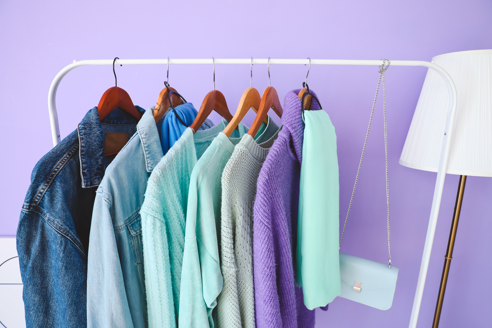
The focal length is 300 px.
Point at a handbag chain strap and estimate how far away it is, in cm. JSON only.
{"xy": [365, 143], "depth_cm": 88.8}
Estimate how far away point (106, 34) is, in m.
1.156
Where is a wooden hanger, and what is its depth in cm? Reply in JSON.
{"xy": [116, 101], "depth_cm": 81.7}
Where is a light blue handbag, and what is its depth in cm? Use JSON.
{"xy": [363, 270], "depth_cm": 92.2}
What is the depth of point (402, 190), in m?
1.161
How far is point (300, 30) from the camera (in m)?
1.097
